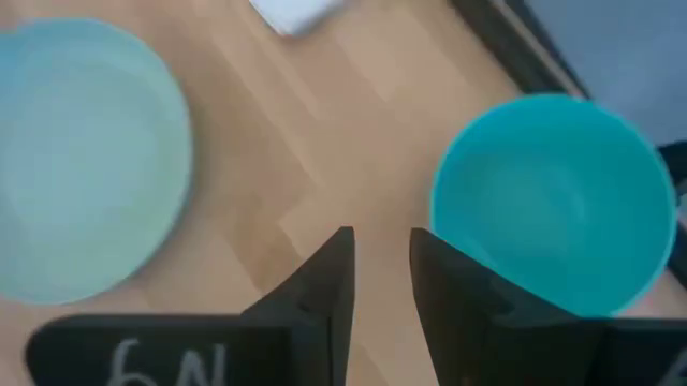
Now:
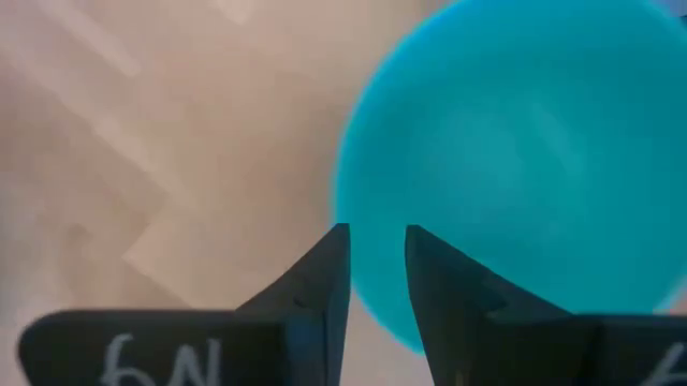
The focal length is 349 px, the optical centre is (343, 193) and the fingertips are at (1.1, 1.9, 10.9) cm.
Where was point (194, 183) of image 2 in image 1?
[333, 183]
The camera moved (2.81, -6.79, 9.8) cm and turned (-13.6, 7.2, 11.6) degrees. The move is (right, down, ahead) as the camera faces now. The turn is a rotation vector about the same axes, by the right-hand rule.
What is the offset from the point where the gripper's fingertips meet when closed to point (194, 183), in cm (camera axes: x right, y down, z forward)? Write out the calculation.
Same point in image 1: (333, 183)
Lens distortion: small
Corrected for the turn = (333, 183) rotated by (13.6, -7.2, -11.6) degrees = (277, 105)
Shift in x = 277 - 194 = 83 px
Pixels from centre = 277 - 343 = -66 px
Depth = (focal length * move right - pixels from centre * move ahead) / shift = (349 * 2.81 - (-66) * 9.8) / 83 = (980.69 - (-646.8)) / 83 = 1627.49 / 83 = 19.6 cm
Right of the camera = (x - centre x) * depth / focal length = (194 - 343) * 19.6 / 349 = -8.4 cm
Down from the camera = (y - centre y) * depth / focal length = (183 - 193) * 19.6 / 349 = -0.6 cm
Offset = (right, down, depth) - fingertips = (-8.4, -0.6, 19.6) - (1.1, 1.9, 10.9) = (-9.5, -2.5, 8.7) cm
Between the fingers? no
